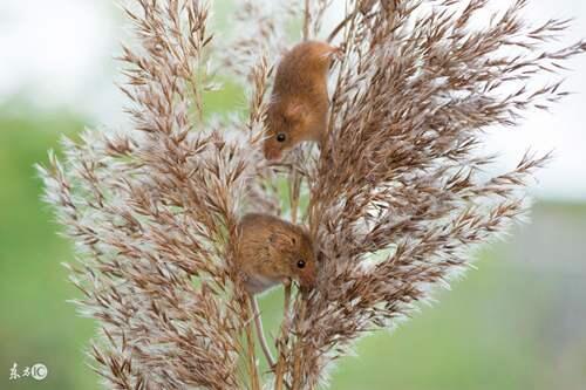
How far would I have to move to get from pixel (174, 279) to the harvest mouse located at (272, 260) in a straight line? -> 5.0 centimetres
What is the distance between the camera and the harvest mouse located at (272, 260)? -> 60.9 centimetres
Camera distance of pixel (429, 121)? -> 58.5 centimetres
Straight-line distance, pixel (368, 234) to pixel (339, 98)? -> 6.4 centimetres
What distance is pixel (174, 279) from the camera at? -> 58.6 centimetres
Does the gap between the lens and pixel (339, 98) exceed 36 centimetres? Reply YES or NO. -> YES
